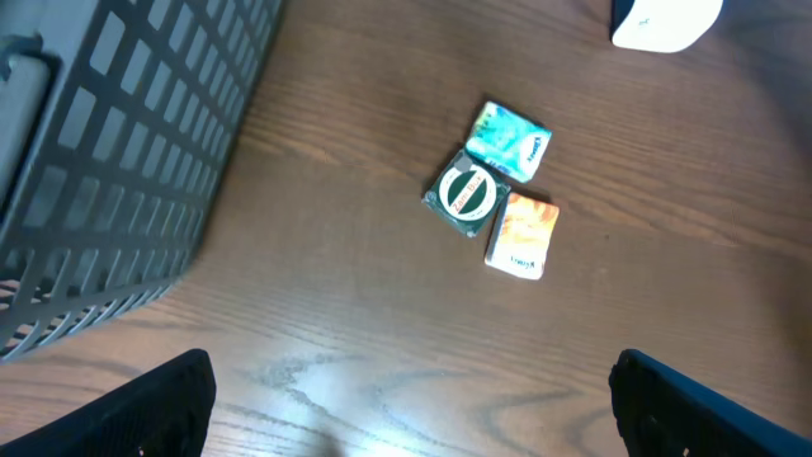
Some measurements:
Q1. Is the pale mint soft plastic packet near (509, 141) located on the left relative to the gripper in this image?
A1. No

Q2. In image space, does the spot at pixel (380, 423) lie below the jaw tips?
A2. Yes

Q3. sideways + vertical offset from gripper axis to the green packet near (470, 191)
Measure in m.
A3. Right by 0.059 m, down by 0.071 m

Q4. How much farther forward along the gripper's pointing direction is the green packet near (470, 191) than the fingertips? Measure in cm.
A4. 30.6 cm

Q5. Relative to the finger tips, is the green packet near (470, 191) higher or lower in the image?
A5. Higher

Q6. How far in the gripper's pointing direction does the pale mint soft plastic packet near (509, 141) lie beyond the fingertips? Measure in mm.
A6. 327 mm

